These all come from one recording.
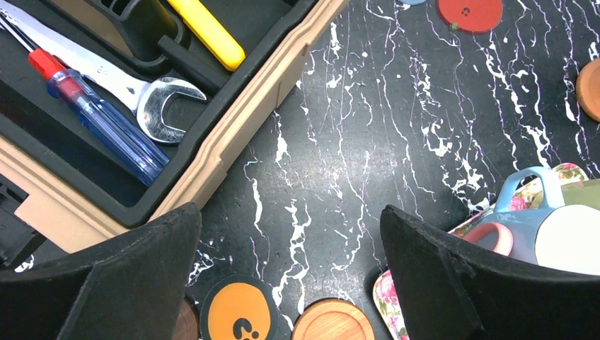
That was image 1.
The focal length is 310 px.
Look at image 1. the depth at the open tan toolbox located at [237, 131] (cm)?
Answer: 17.6 centimetres
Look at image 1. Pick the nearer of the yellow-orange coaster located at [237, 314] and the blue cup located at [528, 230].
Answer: the blue cup
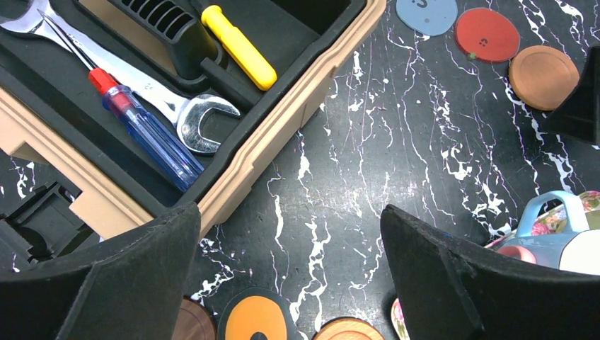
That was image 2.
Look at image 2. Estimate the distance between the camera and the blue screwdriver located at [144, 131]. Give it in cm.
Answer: 22.0 centimetres
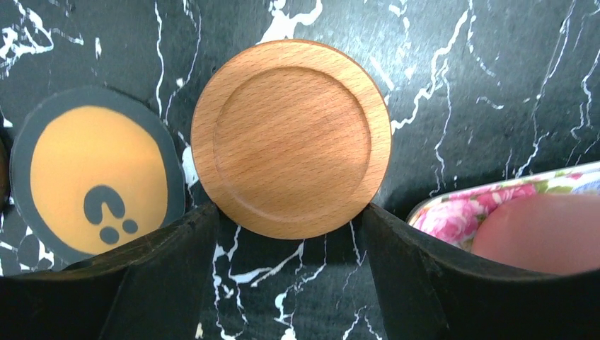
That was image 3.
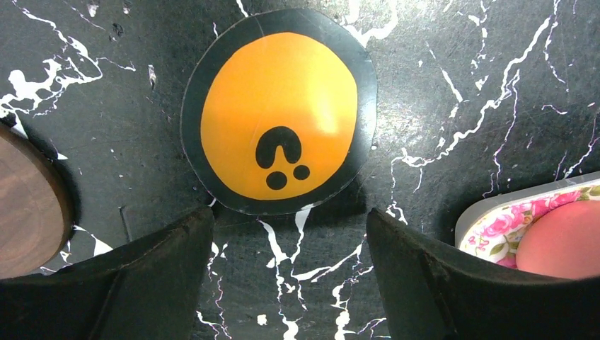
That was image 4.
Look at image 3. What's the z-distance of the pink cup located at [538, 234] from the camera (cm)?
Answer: 12.0 centimetres
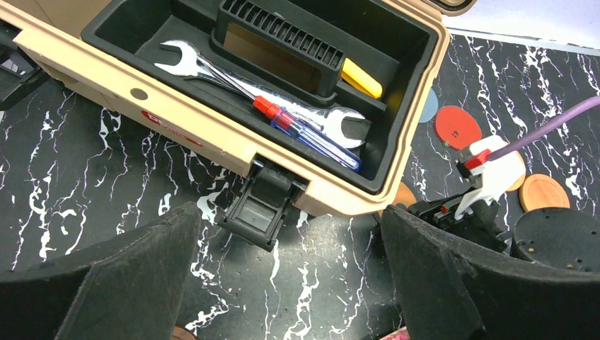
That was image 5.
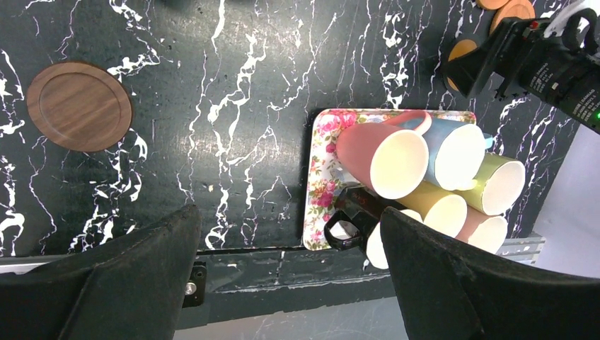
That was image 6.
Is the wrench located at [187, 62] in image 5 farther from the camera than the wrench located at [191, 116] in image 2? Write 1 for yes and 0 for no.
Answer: 1
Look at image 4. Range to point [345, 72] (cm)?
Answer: 12.4 centimetres
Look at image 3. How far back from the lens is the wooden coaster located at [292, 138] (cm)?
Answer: 12.8 centimetres
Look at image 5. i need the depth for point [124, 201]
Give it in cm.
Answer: 37.7 centimetres
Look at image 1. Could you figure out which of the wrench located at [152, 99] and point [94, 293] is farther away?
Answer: the wrench located at [152, 99]
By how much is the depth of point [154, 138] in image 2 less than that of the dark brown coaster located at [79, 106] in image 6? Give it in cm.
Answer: 8.4 centimetres
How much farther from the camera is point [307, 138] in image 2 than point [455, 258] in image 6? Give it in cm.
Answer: 28.9 centimetres
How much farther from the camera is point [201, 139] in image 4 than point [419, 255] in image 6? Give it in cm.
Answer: 2.9 centimetres
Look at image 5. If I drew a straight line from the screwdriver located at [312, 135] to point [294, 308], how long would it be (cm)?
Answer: 22.3 centimetres
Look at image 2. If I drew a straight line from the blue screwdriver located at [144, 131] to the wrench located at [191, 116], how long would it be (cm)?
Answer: 3.4 centimetres
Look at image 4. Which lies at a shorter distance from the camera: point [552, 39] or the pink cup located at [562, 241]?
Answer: point [552, 39]
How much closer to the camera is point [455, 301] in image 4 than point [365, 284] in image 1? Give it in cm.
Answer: 27.1 centimetres
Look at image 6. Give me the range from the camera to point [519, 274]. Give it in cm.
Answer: 6.7 centimetres
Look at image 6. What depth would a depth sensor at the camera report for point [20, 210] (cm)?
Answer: 32.0 centimetres
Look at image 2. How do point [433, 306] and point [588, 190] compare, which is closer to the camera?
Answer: point [433, 306]
